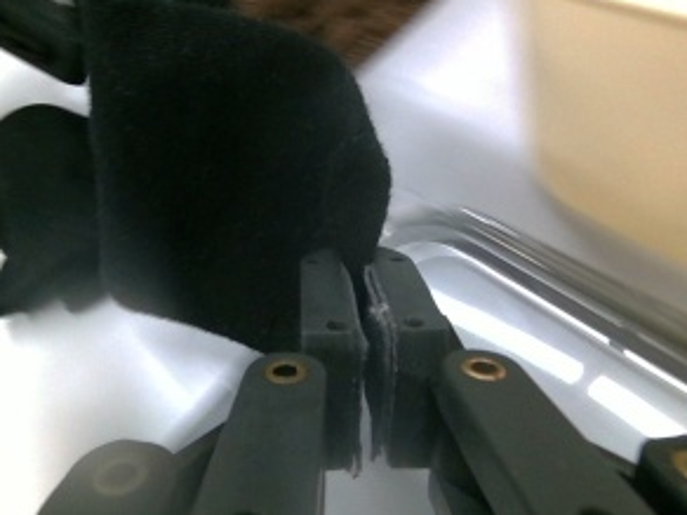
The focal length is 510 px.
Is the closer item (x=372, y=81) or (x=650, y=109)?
(x=650, y=109)

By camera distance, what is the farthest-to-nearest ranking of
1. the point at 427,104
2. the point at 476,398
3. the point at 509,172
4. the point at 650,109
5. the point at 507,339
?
the point at 427,104 → the point at 509,172 → the point at 507,339 → the point at 650,109 → the point at 476,398

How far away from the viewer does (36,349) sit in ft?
0.612

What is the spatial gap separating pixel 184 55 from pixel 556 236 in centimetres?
11.0

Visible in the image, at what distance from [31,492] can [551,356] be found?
16.3 cm

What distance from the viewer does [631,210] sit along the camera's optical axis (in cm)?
13.2

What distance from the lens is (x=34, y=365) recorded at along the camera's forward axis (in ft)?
0.600

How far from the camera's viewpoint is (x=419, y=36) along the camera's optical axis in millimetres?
207

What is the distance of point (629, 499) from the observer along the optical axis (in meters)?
0.051

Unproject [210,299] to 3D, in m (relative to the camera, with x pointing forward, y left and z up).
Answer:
(0.133, 0.035, -0.011)

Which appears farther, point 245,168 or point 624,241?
point 624,241

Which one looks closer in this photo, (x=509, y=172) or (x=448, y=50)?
(x=509, y=172)

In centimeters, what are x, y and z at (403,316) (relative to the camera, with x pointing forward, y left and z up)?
(8.1, -0.9, -0.9)

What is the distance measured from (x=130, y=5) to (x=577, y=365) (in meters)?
0.135

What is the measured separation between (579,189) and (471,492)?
0.334ft

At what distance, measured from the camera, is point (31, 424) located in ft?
0.558

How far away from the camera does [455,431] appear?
0.217 feet

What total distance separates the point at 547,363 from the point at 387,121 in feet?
0.336

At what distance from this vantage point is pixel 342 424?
7.6cm

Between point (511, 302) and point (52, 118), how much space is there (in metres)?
0.185

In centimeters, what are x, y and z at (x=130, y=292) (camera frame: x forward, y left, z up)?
(14.4, 6.2, -1.0)

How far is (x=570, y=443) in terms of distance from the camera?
0.189 ft

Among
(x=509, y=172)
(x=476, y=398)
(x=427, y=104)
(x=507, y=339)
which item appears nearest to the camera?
(x=476, y=398)
